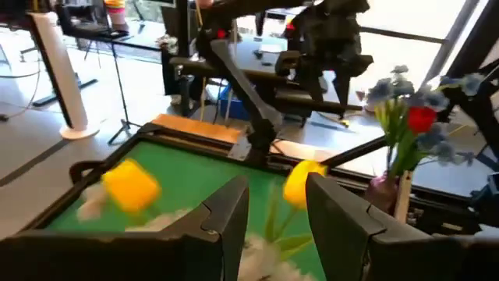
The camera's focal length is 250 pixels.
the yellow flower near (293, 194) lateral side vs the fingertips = right
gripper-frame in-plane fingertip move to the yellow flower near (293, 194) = 3 centimeters right, then 7 centimeters down
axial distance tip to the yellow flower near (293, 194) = 10 centimeters
